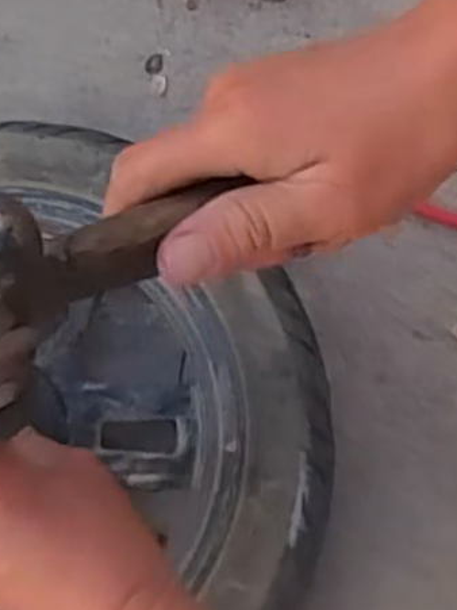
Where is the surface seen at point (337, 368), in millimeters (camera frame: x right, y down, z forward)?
(65, 37, 583)

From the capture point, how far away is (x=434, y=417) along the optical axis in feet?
1.89

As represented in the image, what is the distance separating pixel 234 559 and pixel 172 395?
95mm

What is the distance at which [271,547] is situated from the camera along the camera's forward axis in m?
0.49

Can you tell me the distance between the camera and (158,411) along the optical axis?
0.54 m

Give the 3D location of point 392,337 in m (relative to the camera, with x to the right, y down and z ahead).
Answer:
(0.099, 0.018, 0.587)

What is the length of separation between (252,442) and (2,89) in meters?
0.28

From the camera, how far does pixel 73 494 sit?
40.0 centimetres

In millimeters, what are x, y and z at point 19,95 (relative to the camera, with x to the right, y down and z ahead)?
(-137, -136, 605)

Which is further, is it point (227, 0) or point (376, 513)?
point (227, 0)

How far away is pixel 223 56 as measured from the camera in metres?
0.62

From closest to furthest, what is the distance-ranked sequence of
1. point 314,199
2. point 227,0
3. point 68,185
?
point 314,199, point 68,185, point 227,0

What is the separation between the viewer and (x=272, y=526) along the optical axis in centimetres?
49.8

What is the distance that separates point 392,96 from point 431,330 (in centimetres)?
32.4

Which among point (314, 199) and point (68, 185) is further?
point (68, 185)

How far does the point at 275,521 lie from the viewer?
19.63 inches

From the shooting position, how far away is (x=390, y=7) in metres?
0.63

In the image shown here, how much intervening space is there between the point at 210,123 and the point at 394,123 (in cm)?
5.6

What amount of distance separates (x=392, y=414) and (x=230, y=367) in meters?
0.12

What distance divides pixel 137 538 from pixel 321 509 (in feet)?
0.45

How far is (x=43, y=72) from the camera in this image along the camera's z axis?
0.61 m

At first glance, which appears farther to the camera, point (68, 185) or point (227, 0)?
point (227, 0)

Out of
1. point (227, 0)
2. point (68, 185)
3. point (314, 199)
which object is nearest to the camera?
point (314, 199)
